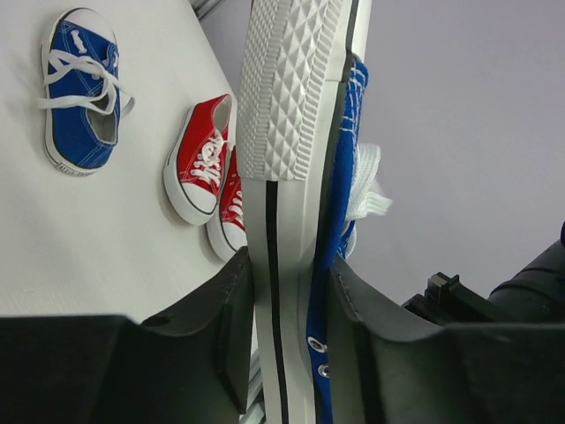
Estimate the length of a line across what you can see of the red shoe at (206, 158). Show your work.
True span ≈ 8.7 cm
Endpoints: (171, 151), (225, 162)
Apparent span = √((225 - 171)² + (162 - 151)²) = 55 px
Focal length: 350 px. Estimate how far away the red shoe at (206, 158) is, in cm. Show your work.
Depth = focal length × true span / apparent span = 350 × 8.7 / 55 = 55.4 cm
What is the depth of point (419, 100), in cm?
68.5
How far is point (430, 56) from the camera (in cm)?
65.5
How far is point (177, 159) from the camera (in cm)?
53.0
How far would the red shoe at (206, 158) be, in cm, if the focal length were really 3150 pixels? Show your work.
Depth = focal length × true span / apparent span = 3150 × 8.7 / 55 = 498.3 cm
